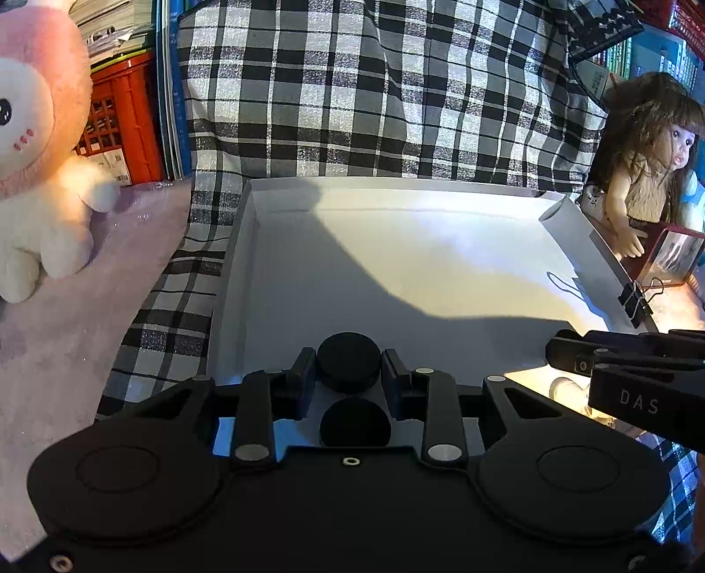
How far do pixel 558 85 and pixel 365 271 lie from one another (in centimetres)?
26.8

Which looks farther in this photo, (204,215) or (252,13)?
(204,215)

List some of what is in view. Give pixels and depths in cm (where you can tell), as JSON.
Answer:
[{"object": "red crate", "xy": [128, 119], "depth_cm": 22.5}, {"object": "black round disc", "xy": [348, 368], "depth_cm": 16.3}, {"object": "white tray", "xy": [397, 265], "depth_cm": 22.9}, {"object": "pink-and-white plush toy", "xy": [40, 154]}]

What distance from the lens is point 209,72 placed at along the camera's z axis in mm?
192

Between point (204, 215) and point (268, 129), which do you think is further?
point (204, 215)

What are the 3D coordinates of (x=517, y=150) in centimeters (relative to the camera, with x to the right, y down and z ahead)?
(16.3, -12.3, 27.4)

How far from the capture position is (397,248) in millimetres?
238

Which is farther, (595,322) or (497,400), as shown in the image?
(595,322)

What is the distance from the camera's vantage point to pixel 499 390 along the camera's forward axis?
84mm

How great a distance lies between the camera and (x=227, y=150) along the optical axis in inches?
9.02

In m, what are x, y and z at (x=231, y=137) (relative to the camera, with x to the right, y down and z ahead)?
(-0.090, -0.106, 0.221)

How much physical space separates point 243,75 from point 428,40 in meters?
0.149

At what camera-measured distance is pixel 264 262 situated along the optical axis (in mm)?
220

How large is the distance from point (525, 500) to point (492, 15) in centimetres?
32.6

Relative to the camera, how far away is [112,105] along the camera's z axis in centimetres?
21.3

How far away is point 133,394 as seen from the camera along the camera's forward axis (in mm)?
145

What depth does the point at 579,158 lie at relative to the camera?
26.7 cm
